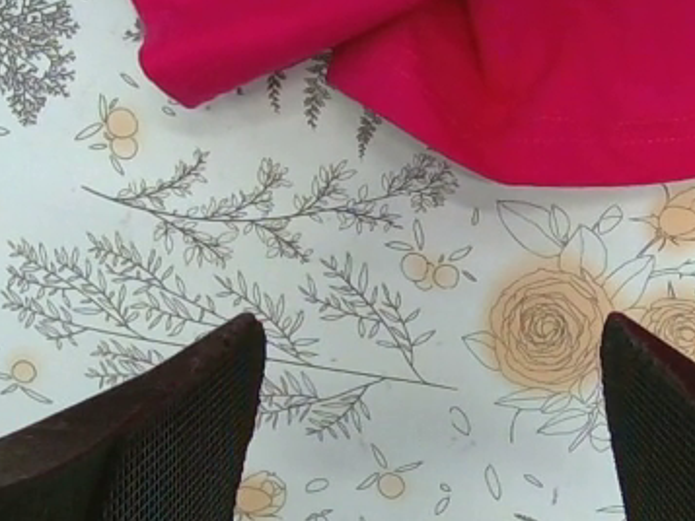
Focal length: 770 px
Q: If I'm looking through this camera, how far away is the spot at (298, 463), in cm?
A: 26.8 centimetres
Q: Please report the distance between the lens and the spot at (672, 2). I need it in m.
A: 0.215 metres
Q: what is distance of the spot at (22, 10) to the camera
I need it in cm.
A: 25.2 centimetres
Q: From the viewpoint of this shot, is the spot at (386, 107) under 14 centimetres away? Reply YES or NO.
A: NO
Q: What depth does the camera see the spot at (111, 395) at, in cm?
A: 10.6 centimetres
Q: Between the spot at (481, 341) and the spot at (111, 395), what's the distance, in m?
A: 0.162 metres
